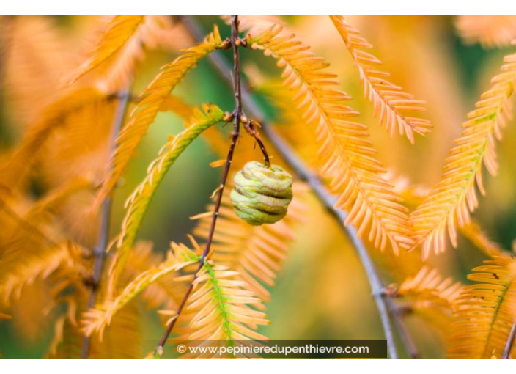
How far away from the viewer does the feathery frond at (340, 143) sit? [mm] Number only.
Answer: 253
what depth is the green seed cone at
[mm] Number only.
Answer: 244
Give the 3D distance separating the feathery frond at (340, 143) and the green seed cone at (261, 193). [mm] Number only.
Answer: 30
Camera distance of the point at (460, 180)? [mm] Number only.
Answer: 248
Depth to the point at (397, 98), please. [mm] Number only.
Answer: 244
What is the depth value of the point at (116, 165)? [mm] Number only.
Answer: 270
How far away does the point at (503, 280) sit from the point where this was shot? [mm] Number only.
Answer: 260
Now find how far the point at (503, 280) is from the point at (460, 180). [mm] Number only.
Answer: 37
